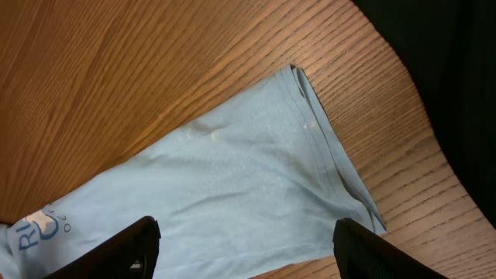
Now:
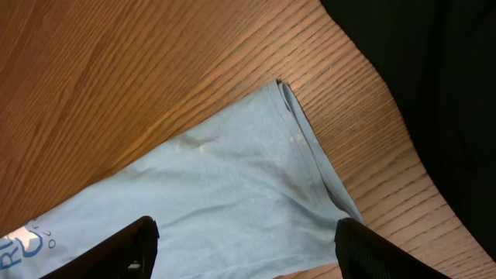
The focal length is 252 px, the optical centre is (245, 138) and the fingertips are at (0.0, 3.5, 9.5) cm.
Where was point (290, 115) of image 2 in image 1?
[304, 102]
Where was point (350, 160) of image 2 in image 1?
[366, 148]
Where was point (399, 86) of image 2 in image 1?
[421, 71]
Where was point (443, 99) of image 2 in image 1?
[469, 84]
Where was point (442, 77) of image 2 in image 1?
[470, 61]
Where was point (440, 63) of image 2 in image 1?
[468, 46]
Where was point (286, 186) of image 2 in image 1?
[299, 174]
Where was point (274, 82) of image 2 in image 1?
[288, 67]
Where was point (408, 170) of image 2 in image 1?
[427, 160]
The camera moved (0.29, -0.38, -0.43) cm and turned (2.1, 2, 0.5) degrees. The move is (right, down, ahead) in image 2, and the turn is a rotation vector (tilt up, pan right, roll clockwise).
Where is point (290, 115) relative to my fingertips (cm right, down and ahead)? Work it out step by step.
In image 1: (304, 102)
Lens distortion: small
Corrected for the turn = (304, 102) rotated by (-2.1, -2, -0.5) degrees = (294, 111)
Shift in x = 294 − 290 = 4 px, too small to triangulate
Depth by eye ≈ 22.6 cm
Right of the camera = (x − centre x) × depth / focal length = (290 − 245) × 22.6 / 252 = 4.0 cm
Down from the camera = (y − centre y) × depth / focal length = (115 − 138) × 22.6 / 252 = -2.1 cm
From the fingertips = (right, down, depth) − fingertips = (4.0, -2.1, 22.6) − (0.0, 3.5, 9.5) = (4.0, -5.6, 13.1) cm
Between the fingers? no
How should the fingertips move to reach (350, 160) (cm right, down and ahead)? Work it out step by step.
In image 1: (366, 148)
Lens distortion: small
Corrected for the turn = (366, 148) rotated by (-2.1, -2, -0.5) degrees = (356, 156)
Shift in x = 356 − 350 = 6 px, too small to triangulate
Depth by eye ≈ 22.7 cm
Right of the camera = (x − centre x) × depth / focal length = (350 − 245) × 22.7 / 252 = 9.5 cm
Down from the camera = (y − centre y) × depth / focal length = (160 − 138) × 22.7 / 252 = 2.0 cm
From the fingertips = (right, down, depth) − fingertips = (9.5, 2.0, 22.7) − (0.0, 3.5, 9.5) = (9.5, -1.5, 13.2) cm
Between the fingers? no
